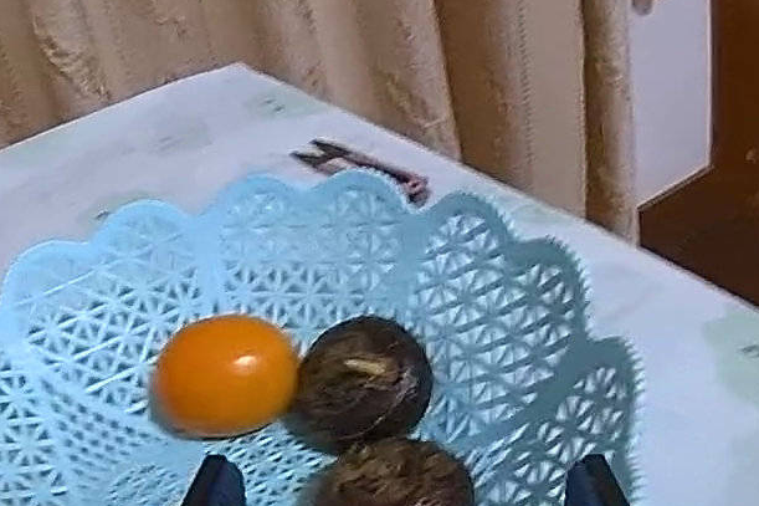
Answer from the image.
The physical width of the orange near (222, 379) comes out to 43mm.
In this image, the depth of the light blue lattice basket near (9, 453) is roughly 215mm.
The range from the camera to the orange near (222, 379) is 212mm.
